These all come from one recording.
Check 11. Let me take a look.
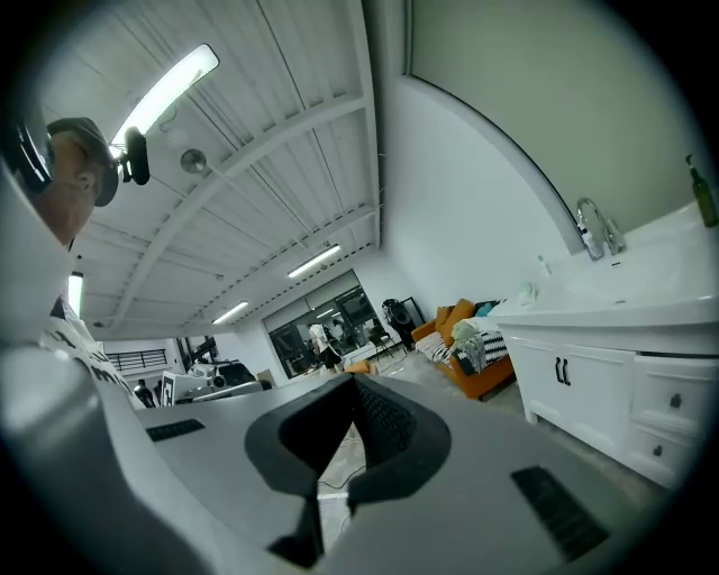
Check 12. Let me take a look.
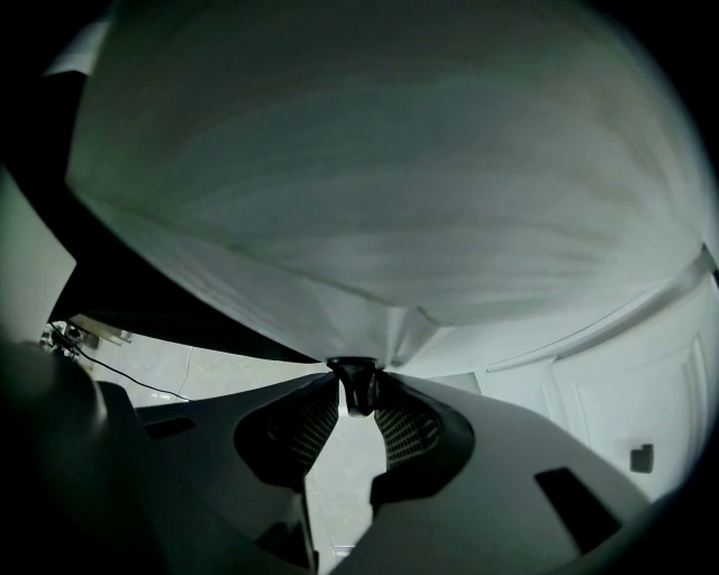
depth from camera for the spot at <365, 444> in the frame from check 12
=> The distance between the lens and the spot at <365, 444> in the frame from check 12 is 0.48 metres.
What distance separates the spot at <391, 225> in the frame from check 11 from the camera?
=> Looking through the camera, the spot at <391, 225> in the frame from check 11 is about 2.91 metres away.
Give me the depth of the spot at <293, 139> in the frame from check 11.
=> The depth at the spot at <293, 139> in the frame from check 11 is 1.27 metres.
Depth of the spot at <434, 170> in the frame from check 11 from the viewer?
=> The depth at the spot at <434, 170> in the frame from check 11 is 1.17 metres.
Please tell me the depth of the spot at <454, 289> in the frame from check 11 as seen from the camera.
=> Seen from the camera, the spot at <454, 289> in the frame from check 11 lies at a depth of 1.89 metres.
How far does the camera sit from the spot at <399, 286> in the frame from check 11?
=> As far as I can tell, the spot at <399, 286> in the frame from check 11 is 4.19 metres from the camera.
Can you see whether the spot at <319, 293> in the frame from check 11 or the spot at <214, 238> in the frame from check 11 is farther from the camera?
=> Of the spot at <319, 293> in the frame from check 11 and the spot at <214, 238> in the frame from check 11, the more remote from the camera is the spot at <319, 293> in the frame from check 11.
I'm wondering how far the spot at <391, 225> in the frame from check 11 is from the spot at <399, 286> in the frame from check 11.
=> The 3D distance between the spot at <399, 286> in the frame from check 11 and the spot at <391, 225> in the frame from check 11 comes to 1.74 metres.
